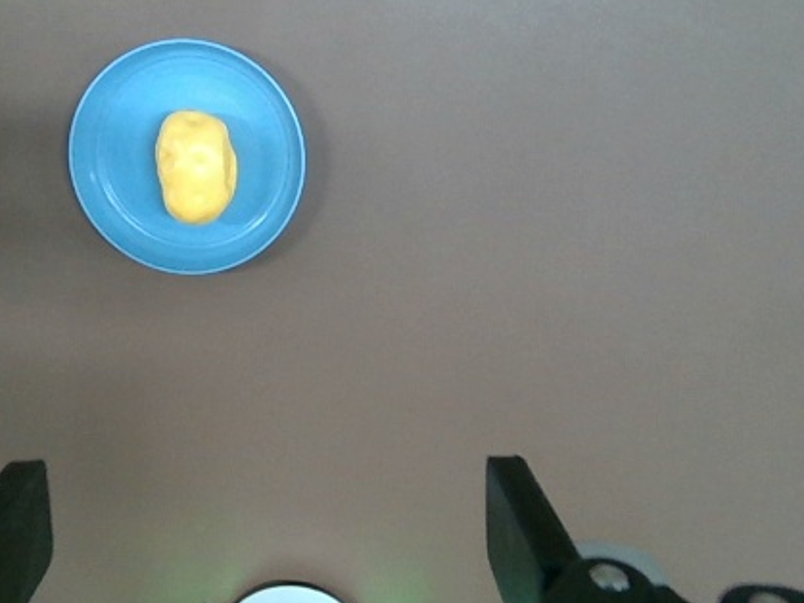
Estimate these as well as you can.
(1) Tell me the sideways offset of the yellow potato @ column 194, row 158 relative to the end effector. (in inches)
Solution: Left: 3.2 in.
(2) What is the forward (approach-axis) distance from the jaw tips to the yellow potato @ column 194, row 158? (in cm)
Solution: 42.9 cm.
